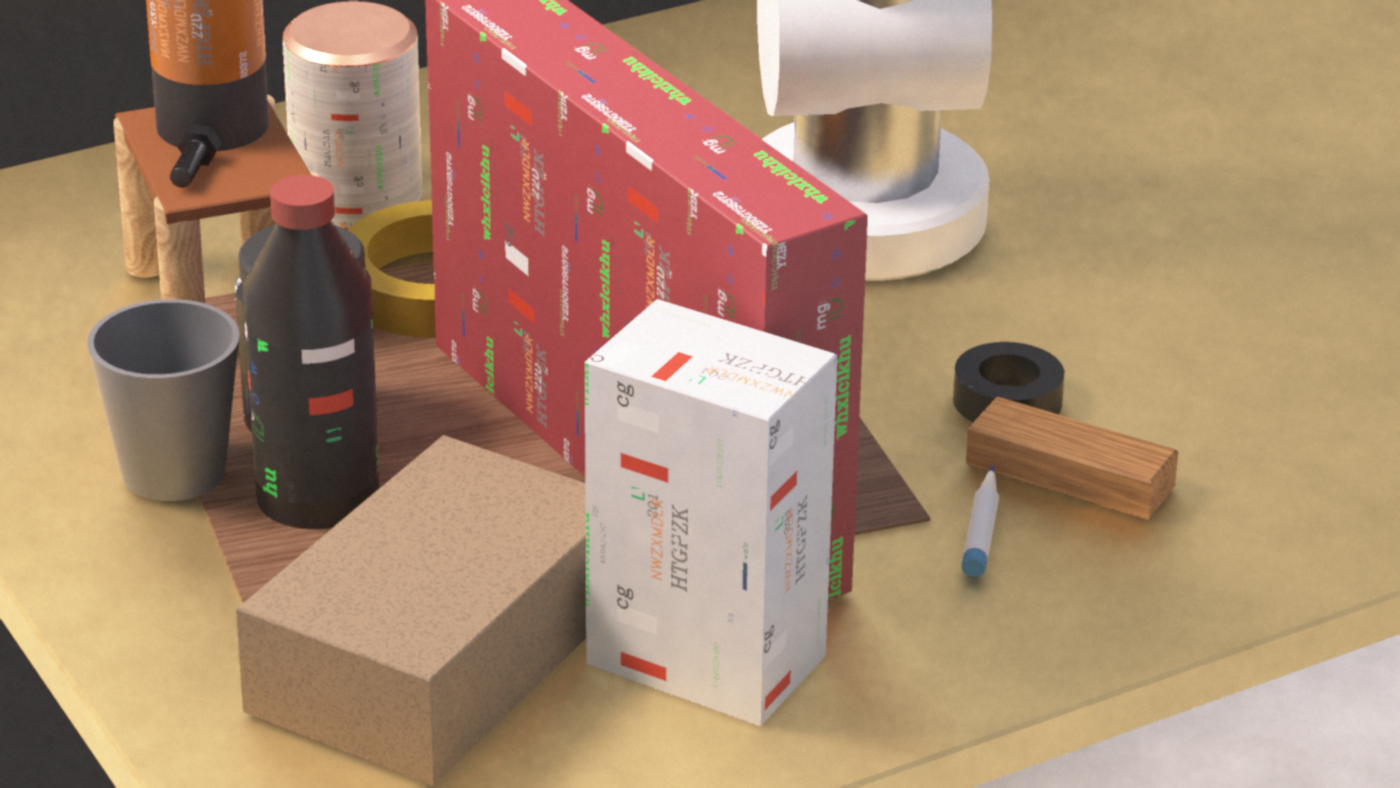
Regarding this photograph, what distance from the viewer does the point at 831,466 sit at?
1.66m

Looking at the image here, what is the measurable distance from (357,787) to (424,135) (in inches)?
24.08

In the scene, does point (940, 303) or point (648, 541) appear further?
point (940, 303)

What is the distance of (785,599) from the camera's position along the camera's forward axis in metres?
1.65

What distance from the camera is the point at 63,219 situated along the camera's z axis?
2.06 meters

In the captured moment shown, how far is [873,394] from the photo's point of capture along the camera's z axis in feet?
6.27

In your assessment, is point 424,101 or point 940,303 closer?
point 940,303

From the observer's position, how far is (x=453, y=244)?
188.7cm

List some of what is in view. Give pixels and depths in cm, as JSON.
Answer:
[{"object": "can", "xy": [356, 104], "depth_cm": 200.3}, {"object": "cup", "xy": [167, 394], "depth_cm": 177.1}]

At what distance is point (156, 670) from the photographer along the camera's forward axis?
1.70 metres

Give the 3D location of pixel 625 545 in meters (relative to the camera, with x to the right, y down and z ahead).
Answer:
(-0.034, 0.069, 1.659)

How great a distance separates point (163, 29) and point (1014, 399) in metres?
0.48

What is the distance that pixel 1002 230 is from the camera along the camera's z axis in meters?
2.06

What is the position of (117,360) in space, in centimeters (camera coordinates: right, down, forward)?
(-29.0, -1.7, 182.0)

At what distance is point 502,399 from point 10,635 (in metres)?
0.67

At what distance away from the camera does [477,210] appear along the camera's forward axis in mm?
1852

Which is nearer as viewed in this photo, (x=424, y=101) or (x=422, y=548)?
(x=422, y=548)

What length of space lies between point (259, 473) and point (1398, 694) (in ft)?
4.71
